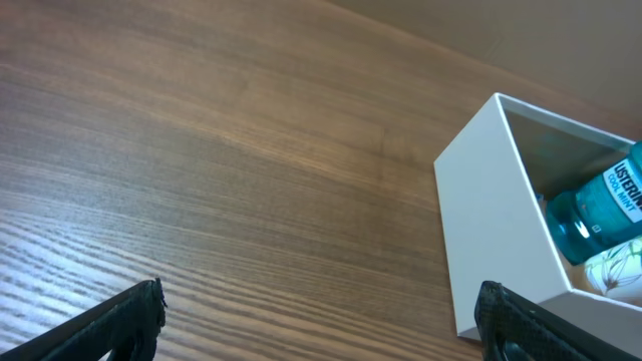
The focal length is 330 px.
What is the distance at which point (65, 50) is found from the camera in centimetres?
30.8

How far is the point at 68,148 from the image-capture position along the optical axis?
0.248 metres

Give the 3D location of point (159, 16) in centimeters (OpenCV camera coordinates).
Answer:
(-19.6, -19.7, 38.6)

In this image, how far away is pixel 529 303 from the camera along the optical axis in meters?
0.076

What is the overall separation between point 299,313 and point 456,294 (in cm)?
12.9

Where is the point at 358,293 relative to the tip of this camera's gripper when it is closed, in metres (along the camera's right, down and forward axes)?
(0.028, 0.051, 0.152)

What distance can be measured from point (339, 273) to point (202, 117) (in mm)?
191

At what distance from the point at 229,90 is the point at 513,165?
0.274 m

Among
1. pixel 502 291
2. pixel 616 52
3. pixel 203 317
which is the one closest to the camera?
pixel 502 291

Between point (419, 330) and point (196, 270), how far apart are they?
0.553ft

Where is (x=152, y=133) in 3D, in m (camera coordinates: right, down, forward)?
(-0.147, -0.041, 0.280)

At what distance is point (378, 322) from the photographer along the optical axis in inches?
9.36

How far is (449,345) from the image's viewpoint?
24.3 centimetres

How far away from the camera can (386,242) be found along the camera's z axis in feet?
0.929

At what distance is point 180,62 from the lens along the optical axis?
34.6cm

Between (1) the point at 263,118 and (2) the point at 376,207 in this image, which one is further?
(1) the point at 263,118

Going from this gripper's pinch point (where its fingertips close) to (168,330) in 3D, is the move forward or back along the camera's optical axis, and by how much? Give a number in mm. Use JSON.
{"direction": "forward", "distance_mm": 100}

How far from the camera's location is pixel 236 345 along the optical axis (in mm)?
201

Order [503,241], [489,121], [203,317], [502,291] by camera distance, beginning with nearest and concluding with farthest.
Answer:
[502,291], [203,317], [503,241], [489,121]

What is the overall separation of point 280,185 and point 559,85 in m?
0.608

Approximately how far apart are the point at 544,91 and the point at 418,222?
1.527 feet

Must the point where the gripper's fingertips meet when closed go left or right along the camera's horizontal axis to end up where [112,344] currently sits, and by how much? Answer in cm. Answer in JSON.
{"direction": "left", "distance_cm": 4.7}

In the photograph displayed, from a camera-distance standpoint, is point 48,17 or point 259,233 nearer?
point 259,233

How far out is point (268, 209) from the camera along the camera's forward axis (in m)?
0.268

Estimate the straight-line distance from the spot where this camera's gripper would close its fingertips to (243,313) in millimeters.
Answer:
140

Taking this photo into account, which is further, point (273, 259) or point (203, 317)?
point (273, 259)

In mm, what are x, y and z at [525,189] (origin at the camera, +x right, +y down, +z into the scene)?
(137, 5, 220)
